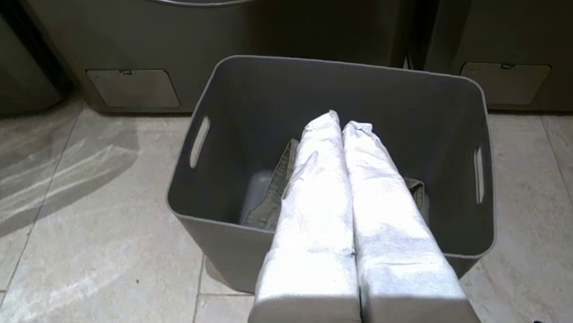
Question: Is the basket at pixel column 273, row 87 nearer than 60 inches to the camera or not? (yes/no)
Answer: Yes

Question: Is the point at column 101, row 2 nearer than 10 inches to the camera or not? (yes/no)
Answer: No

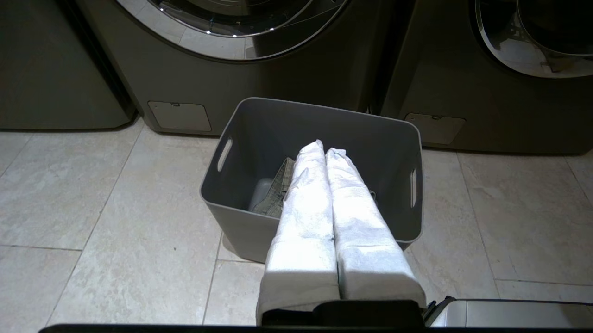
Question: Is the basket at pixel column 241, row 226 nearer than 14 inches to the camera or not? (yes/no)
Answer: No

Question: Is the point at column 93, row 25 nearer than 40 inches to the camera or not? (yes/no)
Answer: Yes

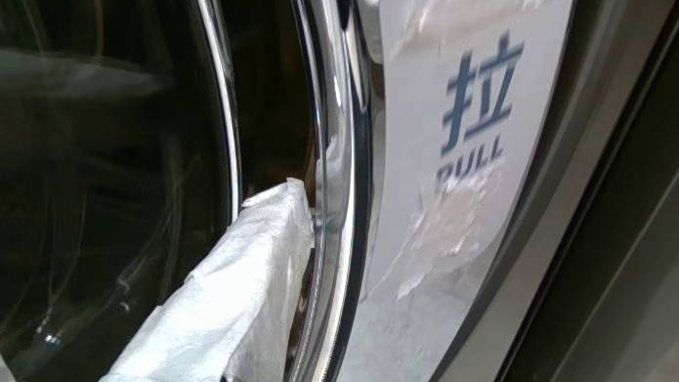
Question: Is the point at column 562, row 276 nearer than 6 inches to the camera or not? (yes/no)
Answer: No

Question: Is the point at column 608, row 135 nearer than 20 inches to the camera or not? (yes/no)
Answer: Yes

